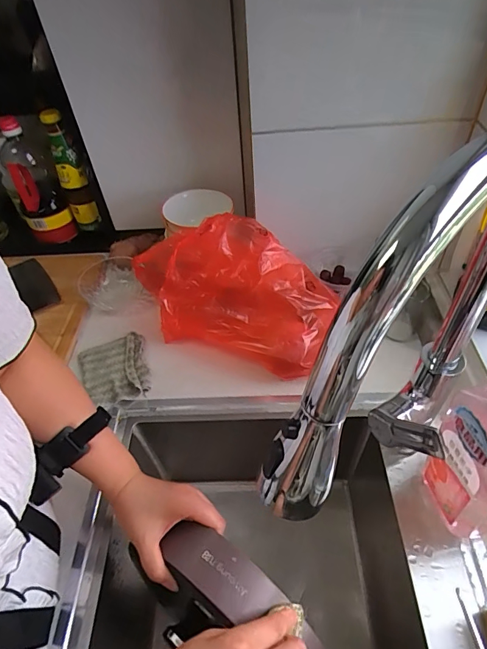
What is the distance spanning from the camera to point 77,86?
64.3 cm

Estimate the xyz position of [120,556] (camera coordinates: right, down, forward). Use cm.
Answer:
(-16.1, 30.5, 53.2)

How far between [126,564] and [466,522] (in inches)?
16.67

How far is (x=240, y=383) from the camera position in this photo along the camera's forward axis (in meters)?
0.648

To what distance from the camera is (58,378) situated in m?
0.449

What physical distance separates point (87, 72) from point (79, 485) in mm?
615

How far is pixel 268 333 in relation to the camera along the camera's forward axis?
60.4 centimetres

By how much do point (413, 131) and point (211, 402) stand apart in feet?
1.590

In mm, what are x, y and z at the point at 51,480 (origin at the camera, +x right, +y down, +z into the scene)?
(-212, 172, 447)

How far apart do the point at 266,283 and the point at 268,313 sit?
0.045 metres

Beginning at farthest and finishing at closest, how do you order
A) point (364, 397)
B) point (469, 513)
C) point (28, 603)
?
point (364, 397), point (469, 513), point (28, 603)

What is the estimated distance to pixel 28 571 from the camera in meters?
0.392

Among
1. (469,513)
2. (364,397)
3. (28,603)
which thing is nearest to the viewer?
(28,603)

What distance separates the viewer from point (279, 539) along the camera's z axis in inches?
26.20

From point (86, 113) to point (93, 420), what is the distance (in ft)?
1.698

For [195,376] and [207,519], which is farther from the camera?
[195,376]

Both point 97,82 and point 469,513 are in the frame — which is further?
point 97,82

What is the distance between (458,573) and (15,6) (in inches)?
42.20

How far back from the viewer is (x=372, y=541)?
2.237 feet

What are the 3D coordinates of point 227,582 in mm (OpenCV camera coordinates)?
(-16, 249, 390)

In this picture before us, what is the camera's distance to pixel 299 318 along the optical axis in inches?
23.91

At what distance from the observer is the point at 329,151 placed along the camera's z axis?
73.7 centimetres

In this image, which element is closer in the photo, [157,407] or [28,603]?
[28,603]
